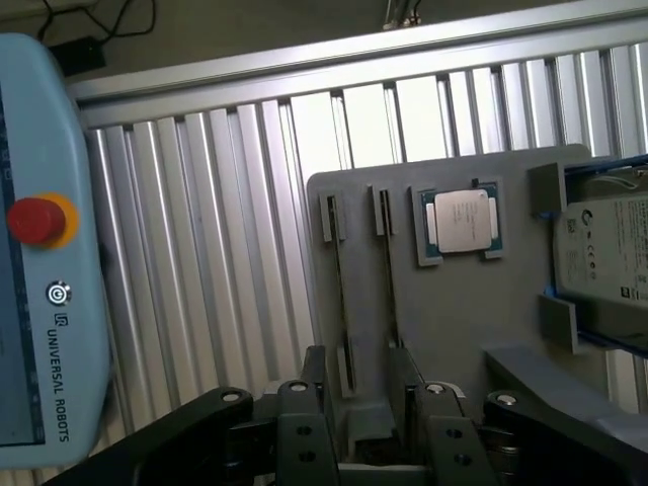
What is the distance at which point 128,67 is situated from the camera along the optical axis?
3.726 ft

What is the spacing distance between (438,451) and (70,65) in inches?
55.90

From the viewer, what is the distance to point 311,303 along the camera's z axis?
307mm

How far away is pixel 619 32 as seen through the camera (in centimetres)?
29.3

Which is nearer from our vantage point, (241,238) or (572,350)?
(572,350)

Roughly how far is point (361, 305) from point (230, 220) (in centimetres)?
11.9

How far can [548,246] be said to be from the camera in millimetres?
291

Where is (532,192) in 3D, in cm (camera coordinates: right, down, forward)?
(15.2, -4.0, 28.8)

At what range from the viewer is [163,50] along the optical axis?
113.0cm

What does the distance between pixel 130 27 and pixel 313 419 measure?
4.444ft

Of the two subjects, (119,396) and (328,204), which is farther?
(119,396)

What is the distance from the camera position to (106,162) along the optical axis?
1.002ft

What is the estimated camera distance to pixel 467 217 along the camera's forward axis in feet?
0.911

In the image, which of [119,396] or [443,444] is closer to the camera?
[443,444]

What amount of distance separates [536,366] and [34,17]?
59.14 inches

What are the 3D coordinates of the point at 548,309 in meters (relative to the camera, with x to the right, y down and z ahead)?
(0.161, 0.044, 0.283)

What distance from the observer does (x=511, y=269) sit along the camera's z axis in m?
0.293
